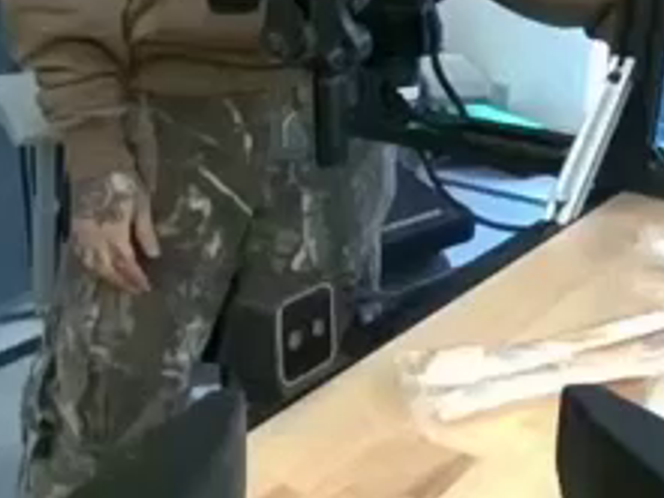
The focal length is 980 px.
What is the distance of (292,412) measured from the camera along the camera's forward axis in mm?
456

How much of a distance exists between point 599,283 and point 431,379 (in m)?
0.180

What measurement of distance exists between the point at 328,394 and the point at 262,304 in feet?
0.189

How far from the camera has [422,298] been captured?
587 millimetres

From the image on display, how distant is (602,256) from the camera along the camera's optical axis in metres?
0.654

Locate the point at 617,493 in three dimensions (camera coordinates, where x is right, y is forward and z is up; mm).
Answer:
(26, 88, -22)

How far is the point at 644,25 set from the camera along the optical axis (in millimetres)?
754

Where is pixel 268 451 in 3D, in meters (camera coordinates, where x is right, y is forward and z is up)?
(-0.028, 0.426, -0.089)

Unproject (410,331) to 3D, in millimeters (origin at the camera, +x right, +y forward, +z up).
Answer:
(43, 541, -46)

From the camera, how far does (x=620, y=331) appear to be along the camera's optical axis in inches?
21.21

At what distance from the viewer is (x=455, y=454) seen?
0.427m

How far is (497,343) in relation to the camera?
530mm

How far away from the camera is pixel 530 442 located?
0.436 meters

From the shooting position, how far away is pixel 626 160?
78.8cm
